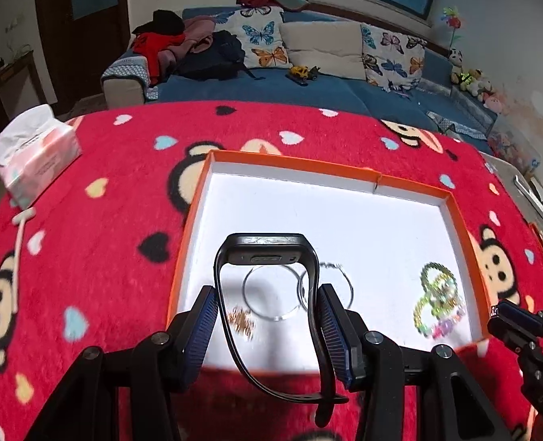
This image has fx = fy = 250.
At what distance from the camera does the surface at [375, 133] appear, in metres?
0.355
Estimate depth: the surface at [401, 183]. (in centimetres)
25.4
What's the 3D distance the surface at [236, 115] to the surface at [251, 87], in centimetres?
89.8
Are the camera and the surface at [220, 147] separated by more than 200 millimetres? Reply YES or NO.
YES
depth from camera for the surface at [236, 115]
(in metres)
0.333
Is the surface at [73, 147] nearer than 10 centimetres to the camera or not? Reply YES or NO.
NO
